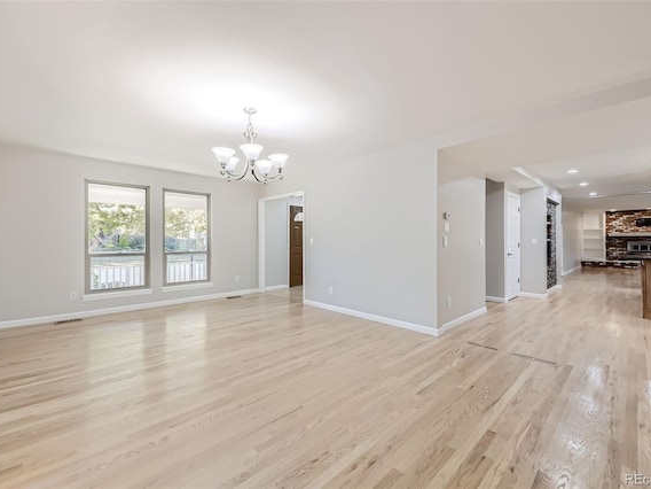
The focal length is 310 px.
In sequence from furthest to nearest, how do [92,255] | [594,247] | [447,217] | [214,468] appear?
[594,247], [92,255], [447,217], [214,468]

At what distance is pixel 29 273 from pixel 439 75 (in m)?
5.90

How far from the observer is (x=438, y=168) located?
3894mm

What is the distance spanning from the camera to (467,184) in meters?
4.67

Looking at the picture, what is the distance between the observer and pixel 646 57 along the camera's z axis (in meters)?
2.17

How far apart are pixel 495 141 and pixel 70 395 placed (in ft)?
15.1

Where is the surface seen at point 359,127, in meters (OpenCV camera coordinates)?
(0.40, -1.35, 3.62)

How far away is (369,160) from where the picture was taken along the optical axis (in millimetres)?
4731

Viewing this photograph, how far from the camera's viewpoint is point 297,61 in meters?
2.28

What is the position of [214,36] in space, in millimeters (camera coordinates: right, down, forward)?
(-706, -1334, 2022)

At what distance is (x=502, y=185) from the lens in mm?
5965

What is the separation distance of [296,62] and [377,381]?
2627 mm

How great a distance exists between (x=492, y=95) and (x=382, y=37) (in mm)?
1333

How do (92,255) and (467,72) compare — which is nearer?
(467,72)

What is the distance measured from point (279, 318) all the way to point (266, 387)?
90.2 inches

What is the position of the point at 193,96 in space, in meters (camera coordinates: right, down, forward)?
(-1.19, -1.33, 2.85)

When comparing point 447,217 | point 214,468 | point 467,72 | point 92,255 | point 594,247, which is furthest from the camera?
point 594,247

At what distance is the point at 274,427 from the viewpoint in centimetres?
206

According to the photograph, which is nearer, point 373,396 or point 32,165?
point 373,396

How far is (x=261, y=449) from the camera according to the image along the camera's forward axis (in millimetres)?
1843

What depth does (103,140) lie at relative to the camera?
4185 mm

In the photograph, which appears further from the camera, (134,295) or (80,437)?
(134,295)

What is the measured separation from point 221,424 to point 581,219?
15.2 metres
